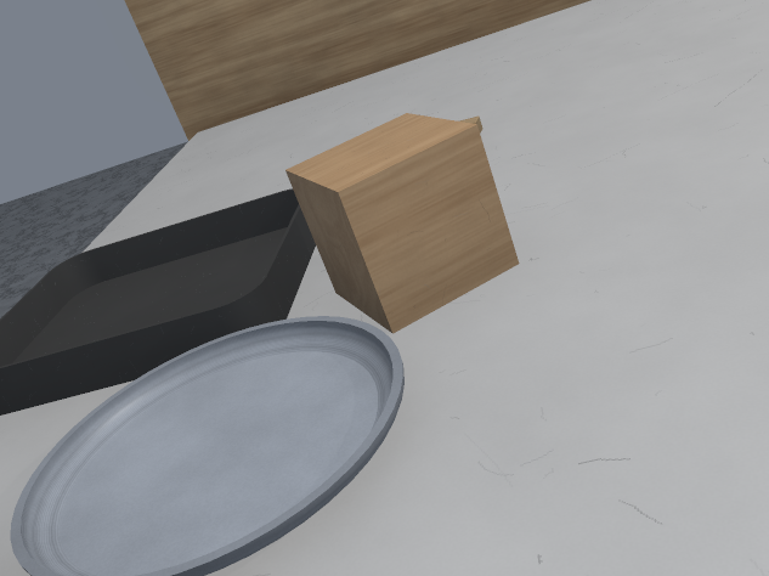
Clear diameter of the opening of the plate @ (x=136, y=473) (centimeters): 12.5
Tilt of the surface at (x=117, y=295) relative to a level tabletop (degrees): 0
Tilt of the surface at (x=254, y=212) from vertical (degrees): 0
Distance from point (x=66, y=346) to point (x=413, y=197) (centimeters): 20.7
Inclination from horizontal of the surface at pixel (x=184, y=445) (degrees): 0
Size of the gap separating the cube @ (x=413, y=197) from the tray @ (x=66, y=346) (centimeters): 2.0
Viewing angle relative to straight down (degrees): 66
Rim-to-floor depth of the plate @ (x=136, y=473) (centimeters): 0.8
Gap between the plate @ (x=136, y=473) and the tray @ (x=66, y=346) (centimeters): 0.5
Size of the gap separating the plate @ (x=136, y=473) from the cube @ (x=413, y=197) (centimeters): 1.0
